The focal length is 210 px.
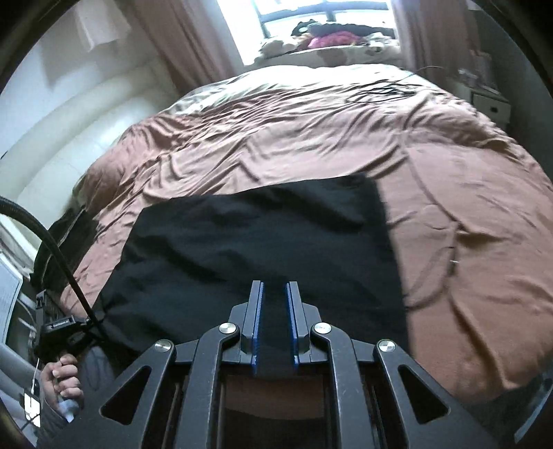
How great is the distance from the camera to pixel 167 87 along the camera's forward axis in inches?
46.00

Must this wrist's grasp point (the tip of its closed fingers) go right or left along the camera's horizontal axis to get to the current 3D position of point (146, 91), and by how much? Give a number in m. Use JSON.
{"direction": "left", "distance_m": 0.873}

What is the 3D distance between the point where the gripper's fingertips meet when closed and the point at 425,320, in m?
0.195

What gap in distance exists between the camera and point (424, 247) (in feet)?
0.836

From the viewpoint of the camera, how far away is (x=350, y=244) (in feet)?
0.971

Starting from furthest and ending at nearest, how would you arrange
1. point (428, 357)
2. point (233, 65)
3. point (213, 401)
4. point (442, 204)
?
1. point (233, 65)
2. point (442, 204)
3. point (428, 357)
4. point (213, 401)

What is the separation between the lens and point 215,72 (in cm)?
130.2

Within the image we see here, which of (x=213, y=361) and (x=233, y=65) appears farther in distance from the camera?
(x=233, y=65)

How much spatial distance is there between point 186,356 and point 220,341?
0.048ft

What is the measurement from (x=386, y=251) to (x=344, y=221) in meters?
0.080

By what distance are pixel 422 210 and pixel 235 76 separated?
1700mm

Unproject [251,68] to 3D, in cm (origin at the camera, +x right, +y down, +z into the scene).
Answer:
(-20.1, -133.1, 130.7)

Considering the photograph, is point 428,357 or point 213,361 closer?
point 213,361

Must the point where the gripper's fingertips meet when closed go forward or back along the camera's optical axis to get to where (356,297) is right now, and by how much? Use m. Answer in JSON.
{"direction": "forward", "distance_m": 0.112}

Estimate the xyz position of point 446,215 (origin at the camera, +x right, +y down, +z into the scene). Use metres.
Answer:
(0.269, -0.037, 0.268)

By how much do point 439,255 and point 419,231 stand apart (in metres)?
0.050

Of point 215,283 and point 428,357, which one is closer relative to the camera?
point 428,357

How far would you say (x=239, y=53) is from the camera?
1.192 metres

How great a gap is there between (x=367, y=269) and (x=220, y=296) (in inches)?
7.90

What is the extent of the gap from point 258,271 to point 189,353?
0.756 feet

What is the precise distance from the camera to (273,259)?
0.307m

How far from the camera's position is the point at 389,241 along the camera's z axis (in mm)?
279

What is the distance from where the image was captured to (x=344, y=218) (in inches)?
12.56

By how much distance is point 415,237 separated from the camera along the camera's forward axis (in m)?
0.269

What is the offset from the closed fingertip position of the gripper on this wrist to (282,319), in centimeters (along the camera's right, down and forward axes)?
(0.5, 6.0, 12.0)

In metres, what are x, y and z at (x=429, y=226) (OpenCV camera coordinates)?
(0.229, -0.018, 0.270)

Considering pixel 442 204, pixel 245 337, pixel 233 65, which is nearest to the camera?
pixel 245 337
